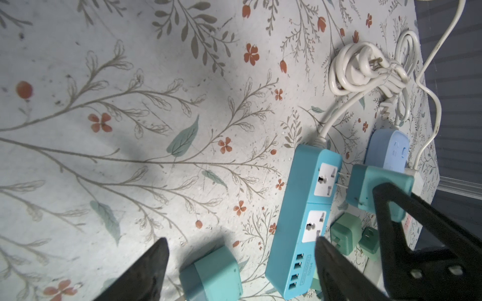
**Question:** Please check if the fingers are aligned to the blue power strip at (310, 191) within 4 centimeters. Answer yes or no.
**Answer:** No.

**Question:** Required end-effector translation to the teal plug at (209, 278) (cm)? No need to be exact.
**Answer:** To get to the teal plug at (209, 278): 2 centimeters to the left, 6 centimeters down and 2 centimeters forward.

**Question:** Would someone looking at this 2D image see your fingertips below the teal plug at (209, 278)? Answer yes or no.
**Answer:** No.

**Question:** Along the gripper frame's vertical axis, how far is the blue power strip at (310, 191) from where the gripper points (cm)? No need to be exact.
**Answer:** The TCP, moving up or down in the gripper's frame to center on the blue power strip at (310, 191), needs to go 3 centimeters down.

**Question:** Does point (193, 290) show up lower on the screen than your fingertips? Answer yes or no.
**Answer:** Yes.

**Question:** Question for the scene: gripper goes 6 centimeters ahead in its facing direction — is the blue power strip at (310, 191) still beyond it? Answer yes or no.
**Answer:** Yes.

